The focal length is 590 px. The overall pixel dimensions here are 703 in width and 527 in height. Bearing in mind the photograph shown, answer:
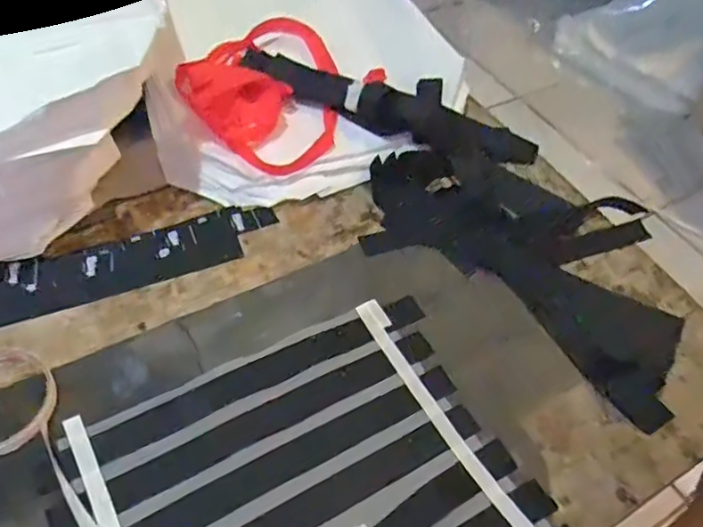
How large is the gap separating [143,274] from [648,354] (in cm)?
43.7

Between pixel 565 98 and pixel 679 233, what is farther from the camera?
pixel 565 98

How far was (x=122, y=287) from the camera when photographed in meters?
0.514

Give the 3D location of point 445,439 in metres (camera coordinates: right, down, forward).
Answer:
(0.071, 0.132, 0.446)

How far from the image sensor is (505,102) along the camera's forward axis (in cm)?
138.0

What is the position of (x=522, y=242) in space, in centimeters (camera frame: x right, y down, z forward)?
(16.7, -2.1, 58.3)

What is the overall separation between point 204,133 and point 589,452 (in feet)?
1.454

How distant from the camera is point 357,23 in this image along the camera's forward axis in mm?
714

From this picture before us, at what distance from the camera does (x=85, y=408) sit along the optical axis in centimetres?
43.6

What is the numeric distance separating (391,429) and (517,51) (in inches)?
51.21

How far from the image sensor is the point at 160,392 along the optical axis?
453mm

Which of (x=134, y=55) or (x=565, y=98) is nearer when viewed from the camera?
(x=134, y=55)

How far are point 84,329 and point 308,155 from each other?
10.69 inches

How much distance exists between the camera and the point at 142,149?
601 millimetres

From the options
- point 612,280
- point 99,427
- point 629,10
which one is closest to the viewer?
point 99,427

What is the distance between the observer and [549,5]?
5.323 ft

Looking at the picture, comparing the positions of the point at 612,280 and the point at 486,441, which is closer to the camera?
the point at 486,441

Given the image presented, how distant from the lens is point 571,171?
4.267 feet

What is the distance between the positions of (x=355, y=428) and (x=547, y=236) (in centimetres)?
27.0

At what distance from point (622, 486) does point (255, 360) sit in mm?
288

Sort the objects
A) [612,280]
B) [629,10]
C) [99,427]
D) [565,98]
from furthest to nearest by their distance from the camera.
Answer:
[629,10]
[565,98]
[612,280]
[99,427]

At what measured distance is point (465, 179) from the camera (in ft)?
2.007

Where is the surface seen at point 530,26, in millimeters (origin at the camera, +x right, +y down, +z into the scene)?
(444, -590, 1479)
